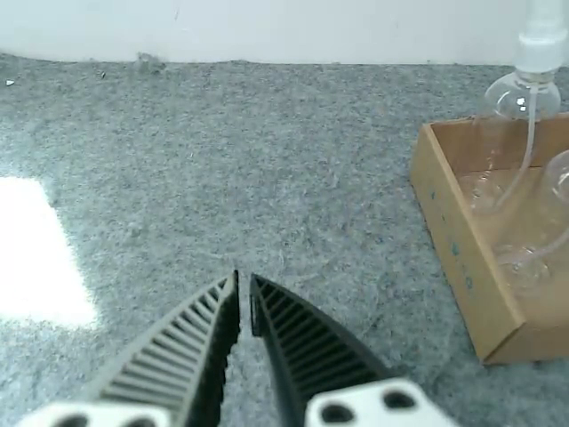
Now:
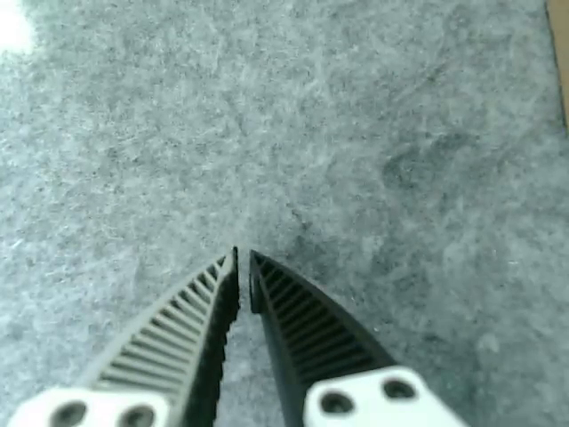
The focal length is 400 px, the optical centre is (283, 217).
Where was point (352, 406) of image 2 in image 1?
on the gripper
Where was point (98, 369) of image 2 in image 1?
on the gripper
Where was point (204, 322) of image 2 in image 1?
on the gripper
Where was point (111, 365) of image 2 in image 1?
on the gripper
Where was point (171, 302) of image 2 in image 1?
on the gripper
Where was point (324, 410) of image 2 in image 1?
on the gripper
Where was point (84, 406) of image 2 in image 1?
on the gripper
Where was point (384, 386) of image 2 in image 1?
on the gripper
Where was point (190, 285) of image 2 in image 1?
on the gripper
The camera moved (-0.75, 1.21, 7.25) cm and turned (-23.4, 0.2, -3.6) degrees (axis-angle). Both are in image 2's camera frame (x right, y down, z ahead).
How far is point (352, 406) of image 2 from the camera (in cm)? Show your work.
Same point in image 1: it moves with the camera, so can't triangulate
Depth ≈ 7.4 cm
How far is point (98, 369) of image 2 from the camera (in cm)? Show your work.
Same point in image 1: it moves with the camera, so can't triangulate
Depth ≈ 8.5 cm
